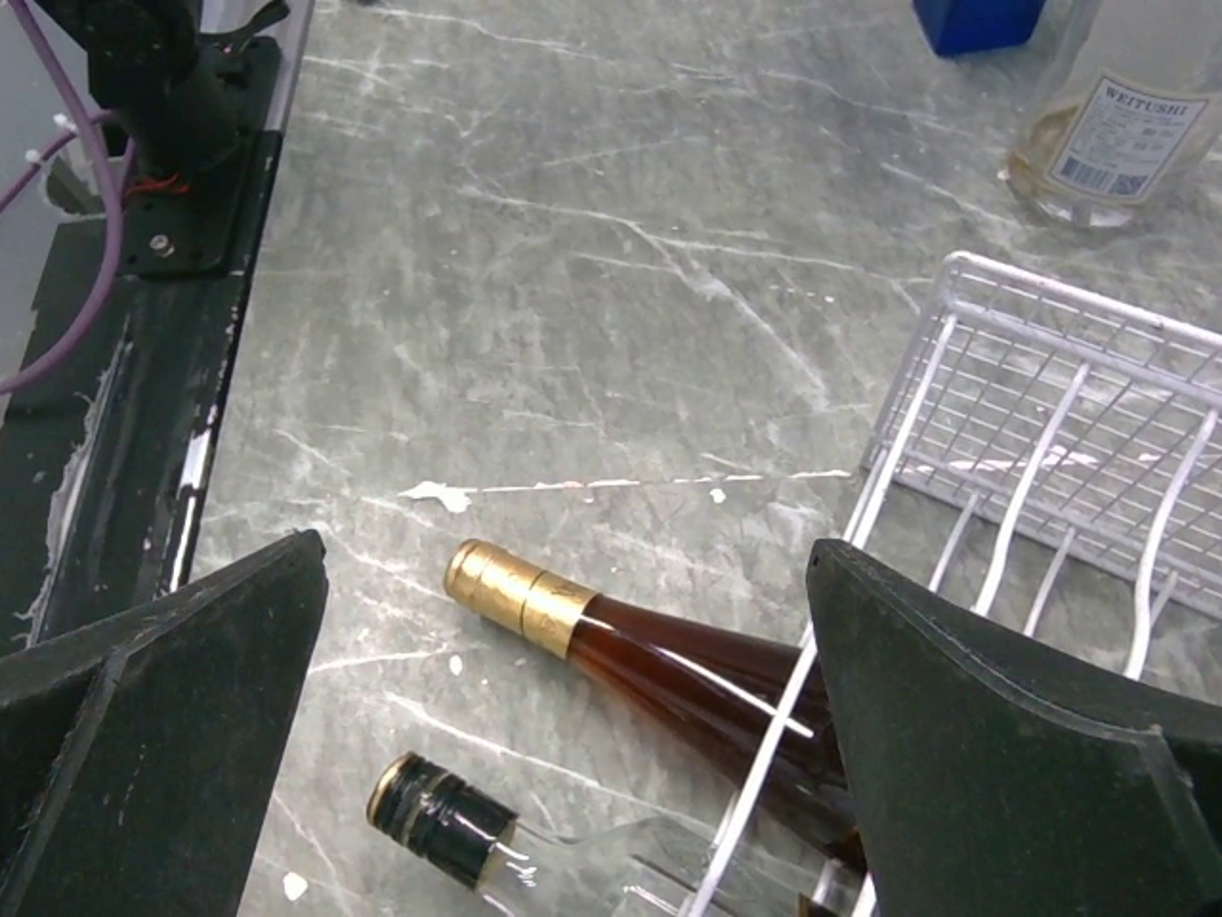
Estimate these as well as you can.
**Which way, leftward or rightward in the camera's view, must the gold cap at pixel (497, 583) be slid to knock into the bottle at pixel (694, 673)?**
rightward

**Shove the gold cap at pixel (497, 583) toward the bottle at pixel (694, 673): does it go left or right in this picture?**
right

